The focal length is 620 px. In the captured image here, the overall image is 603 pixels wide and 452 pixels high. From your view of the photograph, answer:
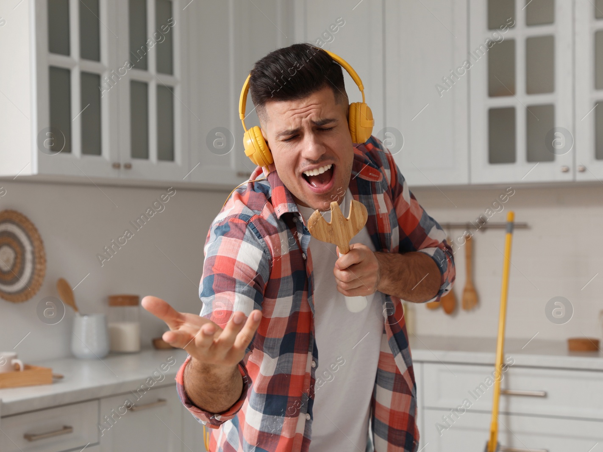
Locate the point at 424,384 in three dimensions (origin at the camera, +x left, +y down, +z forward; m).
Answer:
(-0.51, 0.66, 2.60)

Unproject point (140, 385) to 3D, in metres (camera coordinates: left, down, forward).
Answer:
(0.56, 0.56, 2.19)

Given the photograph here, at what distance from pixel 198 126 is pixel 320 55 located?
163cm

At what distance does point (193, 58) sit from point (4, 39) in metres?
0.76

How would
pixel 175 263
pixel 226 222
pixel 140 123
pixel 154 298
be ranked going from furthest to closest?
pixel 175 263, pixel 140 123, pixel 226 222, pixel 154 298

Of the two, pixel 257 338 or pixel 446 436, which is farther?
pixel 446 436

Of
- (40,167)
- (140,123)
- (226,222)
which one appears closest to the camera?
(226,222)

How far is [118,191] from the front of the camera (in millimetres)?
2800

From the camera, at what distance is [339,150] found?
1.10 m

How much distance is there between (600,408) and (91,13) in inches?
94.8

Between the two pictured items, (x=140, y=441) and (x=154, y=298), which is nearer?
(x=154, y=298)

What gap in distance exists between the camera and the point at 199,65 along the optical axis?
270 centimetres

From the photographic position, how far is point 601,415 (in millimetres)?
2351

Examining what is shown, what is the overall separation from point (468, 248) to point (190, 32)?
64.3 inches

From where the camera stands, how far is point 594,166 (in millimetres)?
2565

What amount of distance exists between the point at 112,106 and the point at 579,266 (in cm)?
216

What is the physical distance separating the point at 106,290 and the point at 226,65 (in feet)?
3.74

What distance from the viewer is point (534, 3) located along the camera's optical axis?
267 cm

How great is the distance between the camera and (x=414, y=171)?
9.41ft

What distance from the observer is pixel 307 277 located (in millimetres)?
1125

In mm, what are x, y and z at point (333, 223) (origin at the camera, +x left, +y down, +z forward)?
(-50, -5, 988)

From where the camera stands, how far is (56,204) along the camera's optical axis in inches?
101

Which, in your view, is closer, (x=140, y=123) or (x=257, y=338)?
(x=257, y=338)
